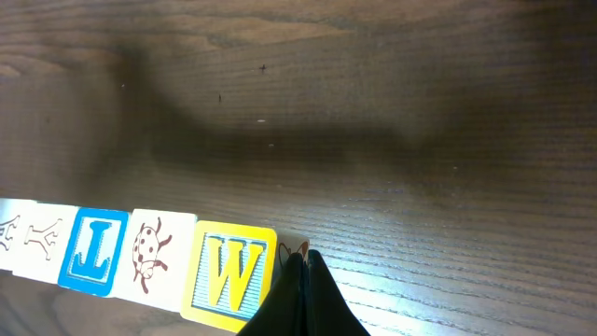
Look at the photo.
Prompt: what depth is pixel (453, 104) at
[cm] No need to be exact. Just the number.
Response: 16

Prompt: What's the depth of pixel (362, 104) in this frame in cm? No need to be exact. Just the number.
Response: 17

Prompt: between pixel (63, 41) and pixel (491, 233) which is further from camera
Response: pixel (63, 41)

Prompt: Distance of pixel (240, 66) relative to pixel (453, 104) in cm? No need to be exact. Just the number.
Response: 14

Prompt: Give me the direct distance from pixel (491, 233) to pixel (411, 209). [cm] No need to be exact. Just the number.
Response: 4

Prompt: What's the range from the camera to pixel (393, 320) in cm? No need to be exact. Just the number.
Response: 16

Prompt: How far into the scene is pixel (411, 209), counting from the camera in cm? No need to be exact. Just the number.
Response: 16

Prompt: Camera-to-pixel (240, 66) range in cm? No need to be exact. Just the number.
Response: 21

